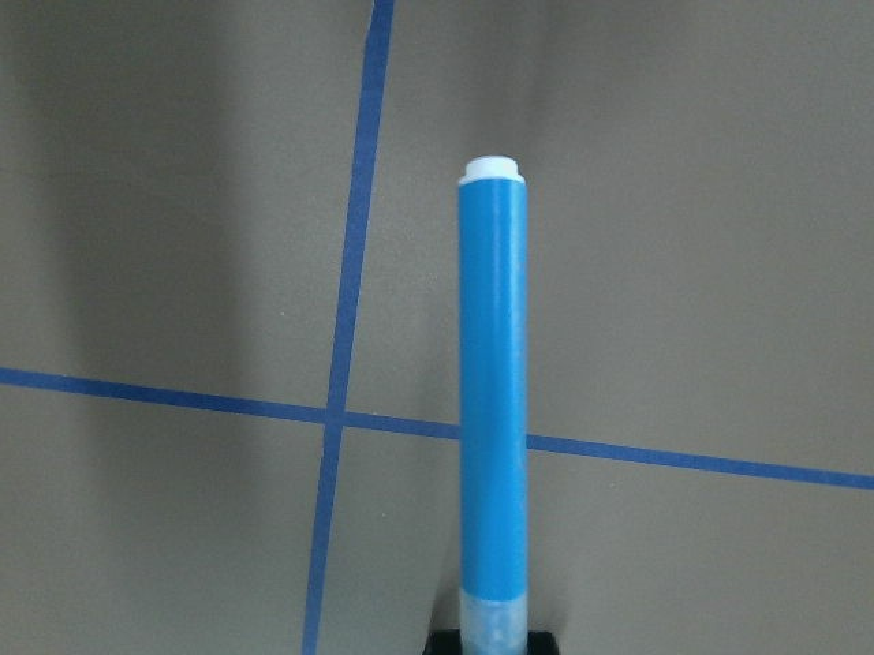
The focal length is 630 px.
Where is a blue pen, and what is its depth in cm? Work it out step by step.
Pixel: (493, 197)
Endpoints: (462, 405), (525, 405)
Size in pixels = 525 - 462 = 63 px
Real size ≈ 1.3 cm
Depth = focal length × real size / size in pixels = 630 × 1.3 / 63 = 13.0 cm
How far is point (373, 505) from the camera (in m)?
0.38
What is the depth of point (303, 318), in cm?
32.1
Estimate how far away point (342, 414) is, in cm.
34.6
